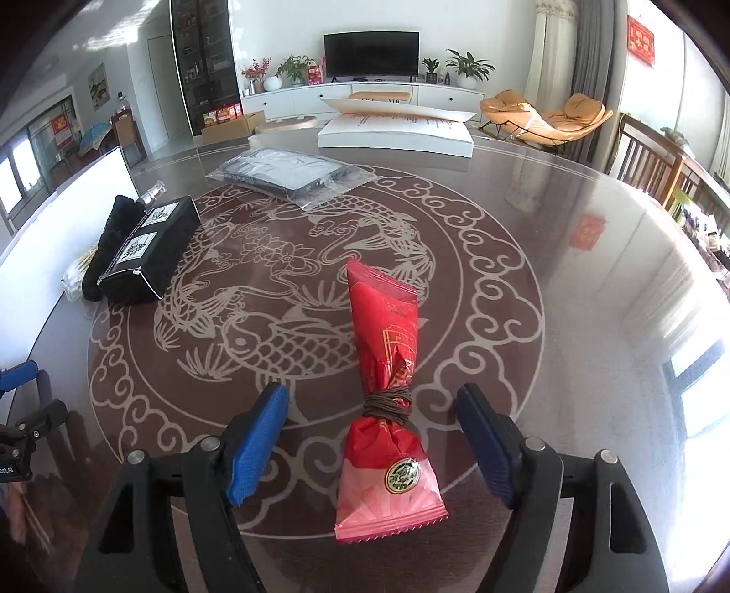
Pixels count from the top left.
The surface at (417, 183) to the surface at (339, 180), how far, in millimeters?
76 millimeters

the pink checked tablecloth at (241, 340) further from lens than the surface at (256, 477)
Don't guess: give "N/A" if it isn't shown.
N/A

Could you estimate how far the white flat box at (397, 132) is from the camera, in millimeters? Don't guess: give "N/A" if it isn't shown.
302 millimeters

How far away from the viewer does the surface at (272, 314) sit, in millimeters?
155 millimeters

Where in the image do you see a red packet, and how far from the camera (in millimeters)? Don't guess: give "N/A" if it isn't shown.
(388, 365), 106 millimeters

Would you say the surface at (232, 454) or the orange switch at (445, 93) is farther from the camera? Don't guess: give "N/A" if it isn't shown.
N/A

